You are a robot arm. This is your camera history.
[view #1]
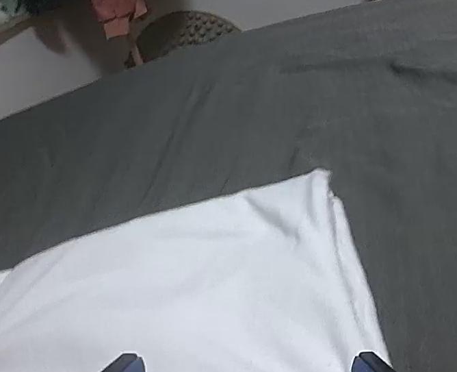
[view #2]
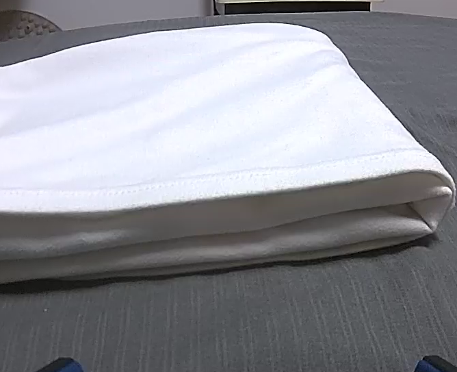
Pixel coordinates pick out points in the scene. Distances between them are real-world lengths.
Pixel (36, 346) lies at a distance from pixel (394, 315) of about 11.3 centimeters.
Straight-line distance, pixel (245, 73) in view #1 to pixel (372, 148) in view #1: 24.1 centimeters.
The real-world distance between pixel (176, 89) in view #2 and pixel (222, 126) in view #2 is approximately 4.4 centimeters.
